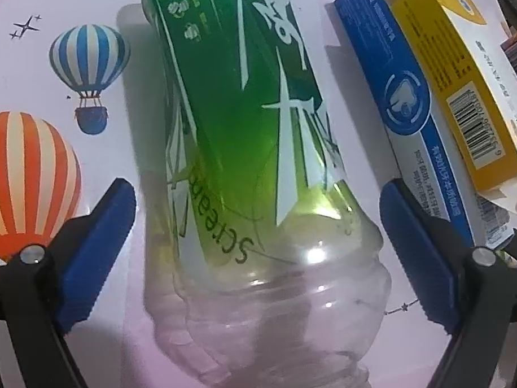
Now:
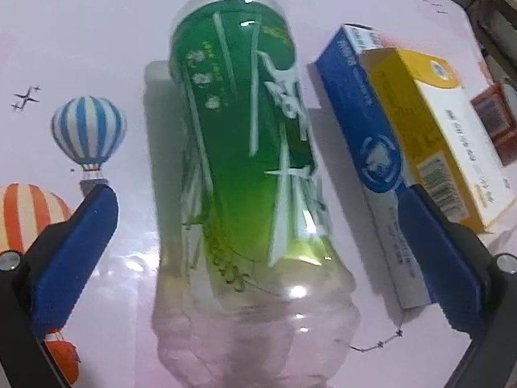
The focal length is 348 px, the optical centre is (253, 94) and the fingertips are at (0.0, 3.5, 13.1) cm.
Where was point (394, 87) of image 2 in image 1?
[419, 16]
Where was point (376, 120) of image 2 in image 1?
[400, 54]
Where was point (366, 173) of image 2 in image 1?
[390, 114]
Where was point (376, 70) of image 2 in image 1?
[398, 1]
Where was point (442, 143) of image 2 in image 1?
[474, 72]
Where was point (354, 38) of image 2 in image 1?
out of view
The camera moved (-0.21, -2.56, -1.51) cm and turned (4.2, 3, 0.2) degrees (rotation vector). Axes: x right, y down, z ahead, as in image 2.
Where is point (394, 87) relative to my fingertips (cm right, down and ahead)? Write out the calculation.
In image 1: (419, 16)
Lens distortion: too large to triangulate
Depth ≈ 19.1 cm
Right of the camera ≈ 8.2 cm
Down from the camera ≈ -0.4 cm
From the fingertips = (right, down, depth) - fingertips = (8.2, -0.4, 19.1) - (0.0, 3.5, 13.1) = (8.2, -3.9, 6.0) cm
Between the fingers? no
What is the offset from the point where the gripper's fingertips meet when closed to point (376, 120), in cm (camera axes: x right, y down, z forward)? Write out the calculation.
In image 1: (400, 54)
Lens distortion: too large to triangulate
Depth ≈ 21.3 cm
Right of the camera ≈ 7.9 cm
Down from the camera ≈ 1.6 cm
From the fingertips = (right, down, depth) - fingertips = (7.9, 1.6, 21.3) - (0.0, 3.5, 13.1) = (7.9, -1.9, 8.2) cm
Between the fingers? no
